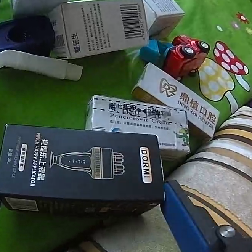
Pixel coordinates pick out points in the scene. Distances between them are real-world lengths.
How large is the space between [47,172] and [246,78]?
27.0 centimetres

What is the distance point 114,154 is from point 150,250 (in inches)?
2.27

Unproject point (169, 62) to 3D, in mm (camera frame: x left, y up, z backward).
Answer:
(-39, 54, -197)

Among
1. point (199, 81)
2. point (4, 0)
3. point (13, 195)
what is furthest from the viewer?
point (199, 81)

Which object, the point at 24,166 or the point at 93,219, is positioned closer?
the point at 24,166

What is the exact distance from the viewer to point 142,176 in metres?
0.114

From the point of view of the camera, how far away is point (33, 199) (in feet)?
0.307

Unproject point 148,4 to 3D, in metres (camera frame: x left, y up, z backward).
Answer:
(-0.023, 0.105, -0.187)

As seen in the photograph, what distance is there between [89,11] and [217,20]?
0.776ft

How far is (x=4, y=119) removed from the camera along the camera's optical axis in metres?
0.145

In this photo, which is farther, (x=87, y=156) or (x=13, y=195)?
(x=87, y=156)

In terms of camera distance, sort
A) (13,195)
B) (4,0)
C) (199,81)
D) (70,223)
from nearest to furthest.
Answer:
(13,195) < (70,223) < (4,0) < (199,81)

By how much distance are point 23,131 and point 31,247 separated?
0.077 meters

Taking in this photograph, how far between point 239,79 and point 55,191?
25.8cm

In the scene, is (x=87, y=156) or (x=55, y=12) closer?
(x=87, y=156)

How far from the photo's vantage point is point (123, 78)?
0.642 ft

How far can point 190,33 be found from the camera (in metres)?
0.260

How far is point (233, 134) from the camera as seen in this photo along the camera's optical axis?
194 mm

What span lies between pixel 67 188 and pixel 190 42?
177 millimetres

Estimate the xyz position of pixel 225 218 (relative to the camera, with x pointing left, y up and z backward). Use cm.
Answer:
(-6.1, -5.4, -12.3)

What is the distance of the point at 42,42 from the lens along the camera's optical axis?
15.0 centimetres

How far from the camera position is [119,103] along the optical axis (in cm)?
15.6

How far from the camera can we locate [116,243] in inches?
4.91
